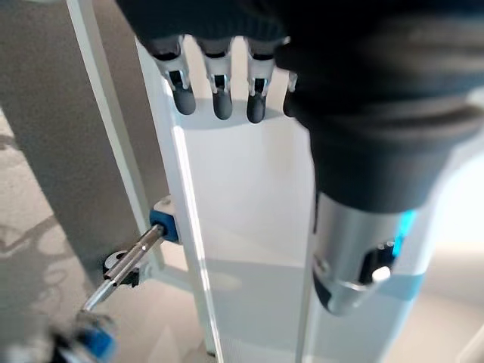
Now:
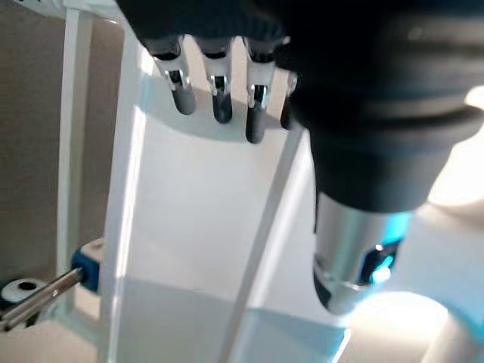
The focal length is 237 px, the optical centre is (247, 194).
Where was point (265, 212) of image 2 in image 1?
hidden
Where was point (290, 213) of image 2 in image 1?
hidden
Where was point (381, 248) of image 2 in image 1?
on the gripper
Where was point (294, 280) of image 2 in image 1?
hidden
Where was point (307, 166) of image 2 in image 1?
hidden
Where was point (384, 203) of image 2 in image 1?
on the gripper
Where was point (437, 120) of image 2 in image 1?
on the gripper
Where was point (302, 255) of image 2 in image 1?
hidden
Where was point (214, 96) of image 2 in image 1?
on the gripper
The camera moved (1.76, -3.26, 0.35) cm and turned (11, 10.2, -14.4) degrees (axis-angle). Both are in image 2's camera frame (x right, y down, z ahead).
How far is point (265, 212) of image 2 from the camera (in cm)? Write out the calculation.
Same point in image 1: hidden, so can't triangulate
Depth ≈ 18.9 cm
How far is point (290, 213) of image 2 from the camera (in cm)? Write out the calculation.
Same point in image 1: hidden, so can't triangulate
Depth ≈ 18.4 cm
